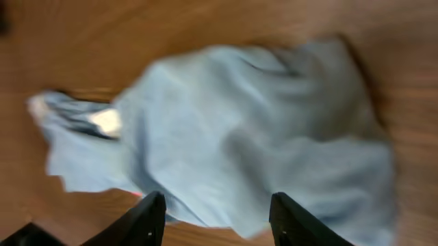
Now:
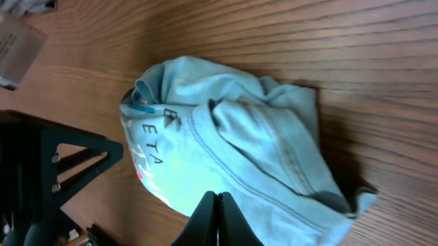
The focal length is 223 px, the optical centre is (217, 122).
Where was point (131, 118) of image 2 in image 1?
moved
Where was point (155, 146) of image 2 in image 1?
moved
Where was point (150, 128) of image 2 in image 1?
moved
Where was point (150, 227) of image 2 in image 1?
out of view
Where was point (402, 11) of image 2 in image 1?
out of view
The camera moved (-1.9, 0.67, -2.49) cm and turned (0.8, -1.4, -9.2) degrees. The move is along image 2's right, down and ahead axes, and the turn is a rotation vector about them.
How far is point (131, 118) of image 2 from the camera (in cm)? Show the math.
In image 1: it moved, so can't triangulate
Estimated depth ≈ 21.0 cm
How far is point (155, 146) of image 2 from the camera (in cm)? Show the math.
In image 1: it moved, so can't triangulate
Estimated depth ≈ 19.4 cm
